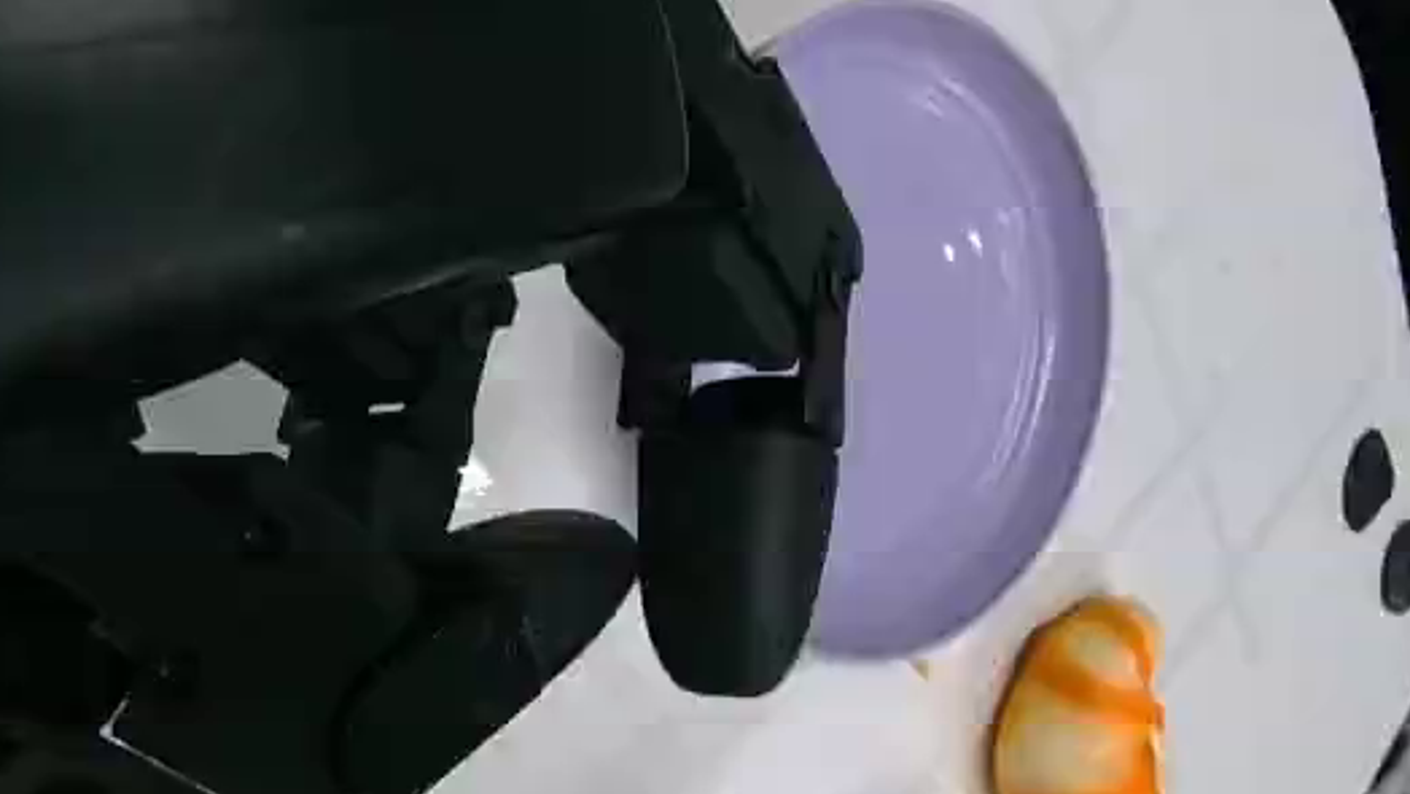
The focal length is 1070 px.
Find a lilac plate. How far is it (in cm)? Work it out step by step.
Location: (980, 305)
Edge pixels: (929, 0), (971, 620)
Apparent span = √((971 - 929)² + (620 - 0)²) = 621 px
Actual span ≈ 19.1 cm
Distance = focal length · actual span / apparent span = 1070 · 19.1 / 621 = 32.9 cm
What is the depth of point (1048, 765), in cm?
38.1
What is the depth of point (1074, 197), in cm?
35.2
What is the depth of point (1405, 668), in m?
0.628
